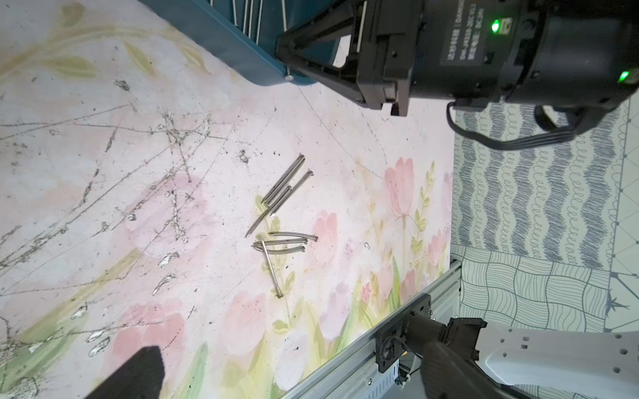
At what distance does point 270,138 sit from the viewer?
0.950 feet

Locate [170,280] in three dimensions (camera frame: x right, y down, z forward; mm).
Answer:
(-127, 65, 222)

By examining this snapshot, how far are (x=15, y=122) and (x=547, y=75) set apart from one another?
0.30m

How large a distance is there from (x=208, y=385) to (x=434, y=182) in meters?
0.54

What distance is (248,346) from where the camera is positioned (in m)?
0.28

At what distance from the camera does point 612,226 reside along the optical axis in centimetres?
58.6

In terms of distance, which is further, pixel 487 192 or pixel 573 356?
pixel 487 192

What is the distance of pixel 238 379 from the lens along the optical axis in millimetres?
278

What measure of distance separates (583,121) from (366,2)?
13.8 centimetres

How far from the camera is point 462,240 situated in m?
0.77

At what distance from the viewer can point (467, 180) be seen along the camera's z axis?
746mm

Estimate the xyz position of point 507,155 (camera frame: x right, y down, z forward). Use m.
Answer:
(0.427, -0.093, 0.684)

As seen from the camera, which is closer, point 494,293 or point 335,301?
point 335,301

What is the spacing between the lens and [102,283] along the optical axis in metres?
0.19

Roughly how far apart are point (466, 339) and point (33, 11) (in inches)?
22.39

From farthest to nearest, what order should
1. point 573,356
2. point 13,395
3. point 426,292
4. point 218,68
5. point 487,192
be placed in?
point 487,192 > point 426,292 > point 573,356 > point 218,68 > point 13,395

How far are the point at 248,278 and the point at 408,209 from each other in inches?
13.92

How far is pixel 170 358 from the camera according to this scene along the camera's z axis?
225 mm

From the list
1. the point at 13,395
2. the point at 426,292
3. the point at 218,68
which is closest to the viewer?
the point at 13,395

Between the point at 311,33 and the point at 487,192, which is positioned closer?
the point at 311,33

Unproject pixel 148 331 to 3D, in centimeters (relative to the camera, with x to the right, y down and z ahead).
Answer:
(-14.0, 10.1, 21.0)

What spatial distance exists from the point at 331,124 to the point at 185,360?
29.0 centimetres

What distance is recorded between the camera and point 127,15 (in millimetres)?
189
